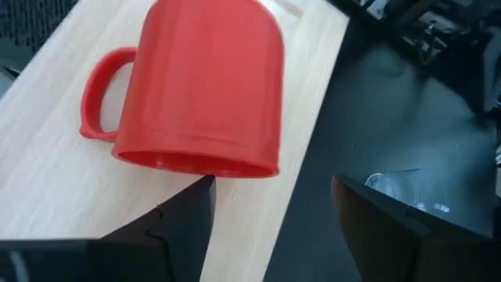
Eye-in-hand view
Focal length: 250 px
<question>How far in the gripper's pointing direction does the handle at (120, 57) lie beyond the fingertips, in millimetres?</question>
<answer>75</answer>
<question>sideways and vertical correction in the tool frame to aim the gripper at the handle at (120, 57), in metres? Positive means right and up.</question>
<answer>(-0.096, 0.052)</answer>
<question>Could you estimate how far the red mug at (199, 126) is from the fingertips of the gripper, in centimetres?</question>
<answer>4.2</answer>
